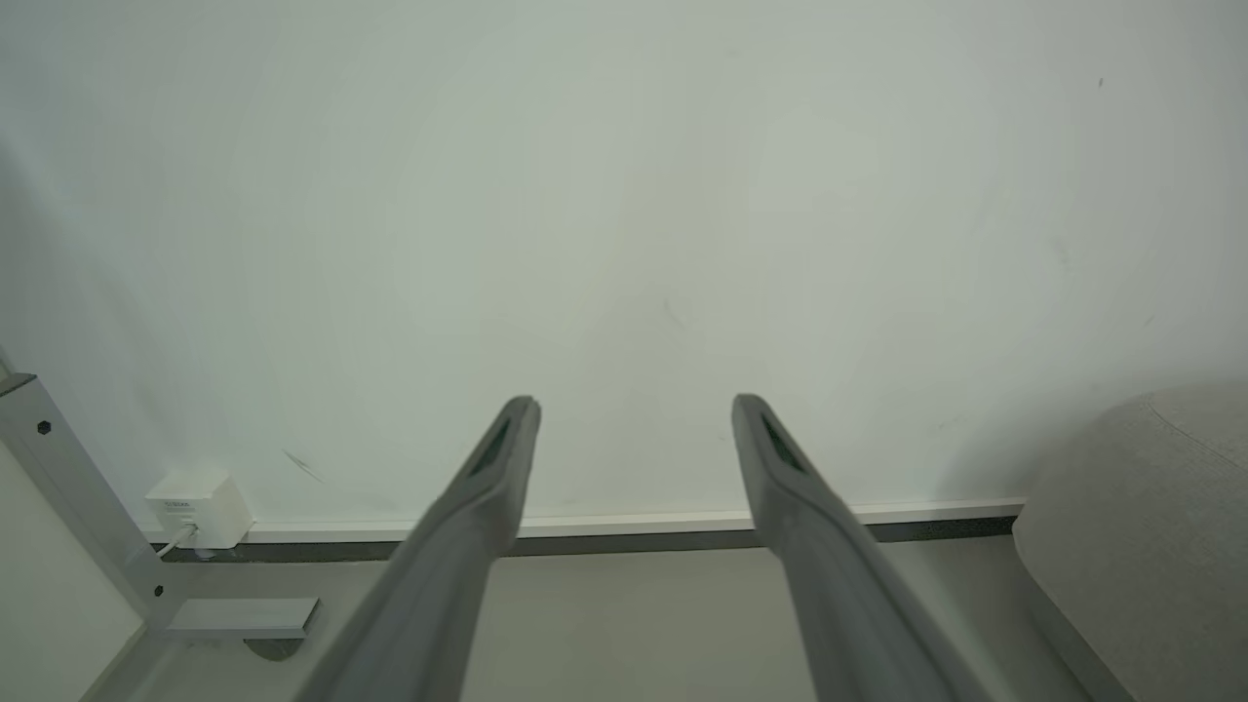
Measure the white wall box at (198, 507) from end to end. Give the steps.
Actual span ~ 11.4 cm
Edges: (177, 470), (222, 548)
Apparent span = sqrt((222 - 177)**2 + (548 - 470)**2) = 90 px
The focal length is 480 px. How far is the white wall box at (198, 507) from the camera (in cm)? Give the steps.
Depth = focal length * actual span / apparent span = 480 * 11.4 / 90 = 60.8 cm
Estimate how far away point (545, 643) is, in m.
0.57
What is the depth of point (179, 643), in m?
0.55
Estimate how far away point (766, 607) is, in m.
0.60
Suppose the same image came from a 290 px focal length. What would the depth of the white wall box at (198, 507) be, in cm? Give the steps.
Depth = focal length * actual span / apparent span = 290 * 11.4 / 90 = 36.7 cm
